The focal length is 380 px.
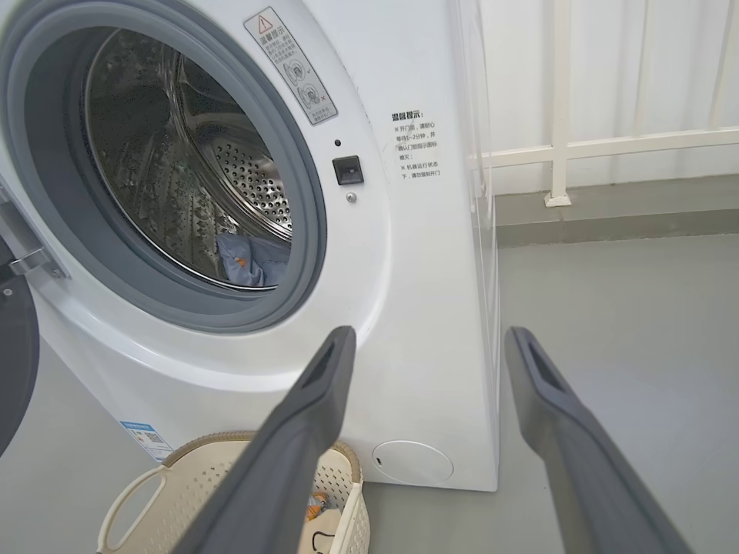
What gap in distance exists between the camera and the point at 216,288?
1.724ft

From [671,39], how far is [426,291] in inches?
38.19

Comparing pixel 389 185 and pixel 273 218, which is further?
pixel 273 218

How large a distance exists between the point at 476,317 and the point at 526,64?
0.834m

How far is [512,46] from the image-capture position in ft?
2.825

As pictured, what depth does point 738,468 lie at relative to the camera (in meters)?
0.410

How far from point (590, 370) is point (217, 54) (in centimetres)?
68.2

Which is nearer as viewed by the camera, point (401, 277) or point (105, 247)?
point (401, 277)

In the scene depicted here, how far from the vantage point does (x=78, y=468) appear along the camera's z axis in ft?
2.424

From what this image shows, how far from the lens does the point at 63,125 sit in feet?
1.386

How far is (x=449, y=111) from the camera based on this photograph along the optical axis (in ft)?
0.806

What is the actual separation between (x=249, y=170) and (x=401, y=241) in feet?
1.655

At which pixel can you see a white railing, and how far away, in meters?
(657, 138), 0.848 meters

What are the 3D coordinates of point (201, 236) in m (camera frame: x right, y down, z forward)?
(-0.272, -0.065, 0.651)

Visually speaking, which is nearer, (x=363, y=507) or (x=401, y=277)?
(x=401, y=277)

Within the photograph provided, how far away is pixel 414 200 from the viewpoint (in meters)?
0.286

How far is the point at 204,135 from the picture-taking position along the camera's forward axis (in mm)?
704

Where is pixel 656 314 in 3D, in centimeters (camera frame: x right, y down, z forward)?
(57.5, 7.6, 67.6)
